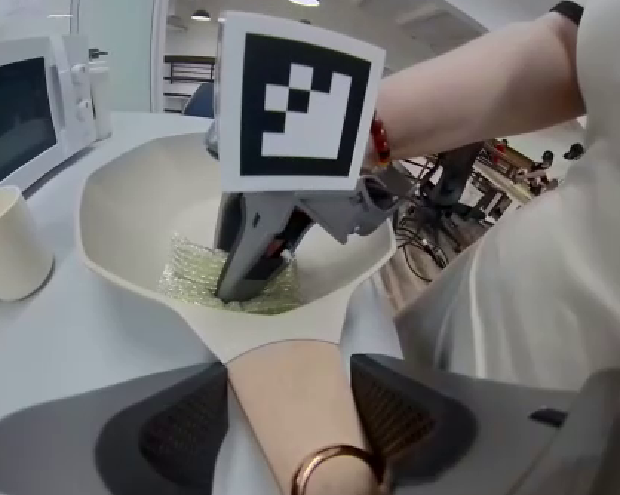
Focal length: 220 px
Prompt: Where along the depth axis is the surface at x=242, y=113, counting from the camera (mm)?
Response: 69 mm.

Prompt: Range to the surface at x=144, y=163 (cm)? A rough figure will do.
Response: It's about 22 cm away.

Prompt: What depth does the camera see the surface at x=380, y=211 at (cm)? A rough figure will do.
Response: Roughly 18 cm.

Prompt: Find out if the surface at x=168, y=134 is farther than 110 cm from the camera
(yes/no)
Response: no

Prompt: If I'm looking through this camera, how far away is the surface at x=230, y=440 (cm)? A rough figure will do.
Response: The surface at x=230, y=440 sits about 12 cm away.

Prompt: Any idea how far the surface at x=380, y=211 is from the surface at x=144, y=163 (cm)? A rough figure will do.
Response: It comes to 27 cm.

